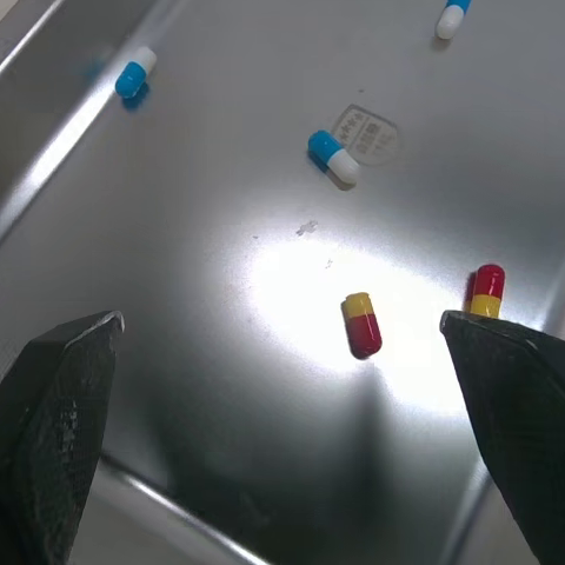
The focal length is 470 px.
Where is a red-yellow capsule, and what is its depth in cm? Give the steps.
Position in the image: (361, 324)
Opposite edges: (352, 295), (369, 356)
Span in pixels = sqrt((369 - 352)^2 + (356 - 295)^2) = 63 px
True span ≈ 1.8 cm
Distance from the camera = focal length * true span / span in pixels = 470 * 1.8 / 63 = 13.4 cm
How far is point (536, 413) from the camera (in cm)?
7.0
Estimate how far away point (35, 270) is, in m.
0.144
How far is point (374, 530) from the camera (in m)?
0.118
